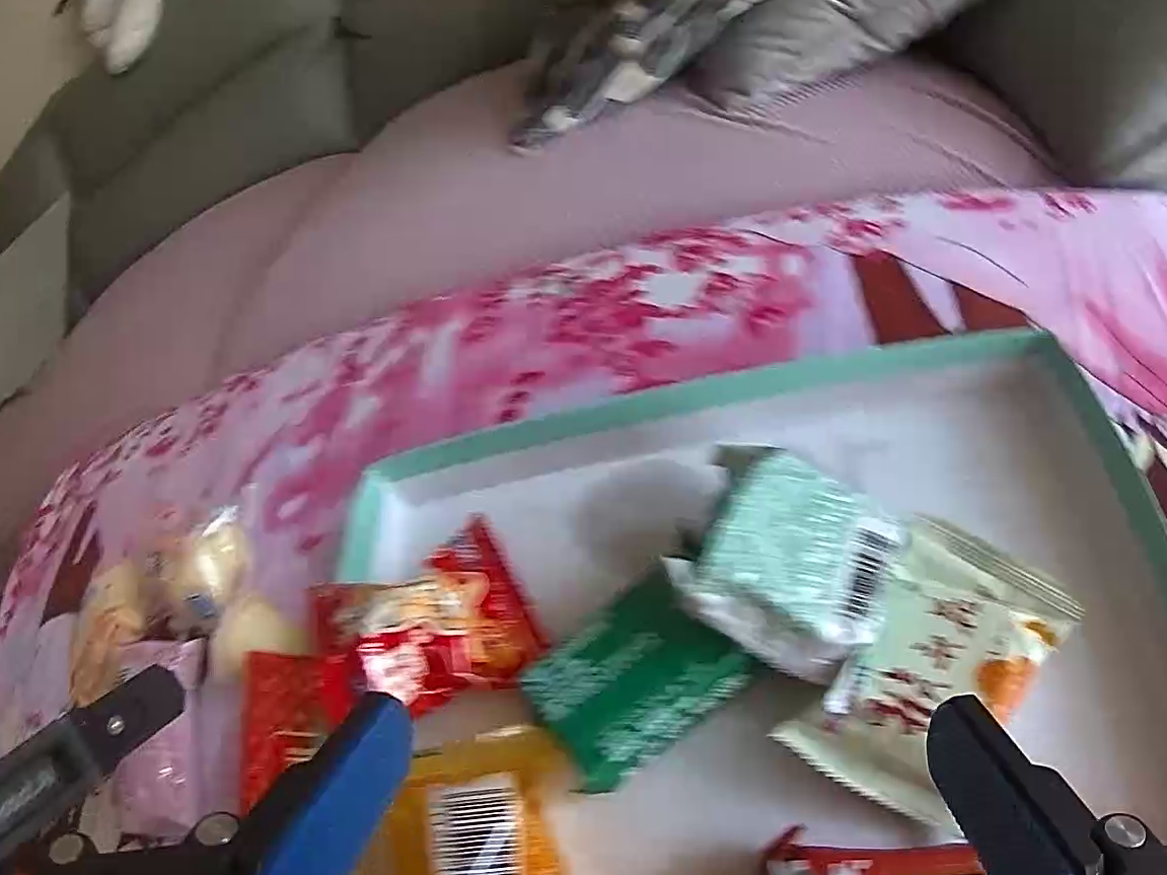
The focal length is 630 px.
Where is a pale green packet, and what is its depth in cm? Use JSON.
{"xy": [785, 570], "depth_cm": 16.4}
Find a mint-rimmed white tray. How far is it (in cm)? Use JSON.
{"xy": [704, 387], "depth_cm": 23.4}
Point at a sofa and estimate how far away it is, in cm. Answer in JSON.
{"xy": [552, 185], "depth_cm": 39.6}
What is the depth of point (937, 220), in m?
0.296
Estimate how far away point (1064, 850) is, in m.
0.061
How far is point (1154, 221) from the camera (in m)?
0.268
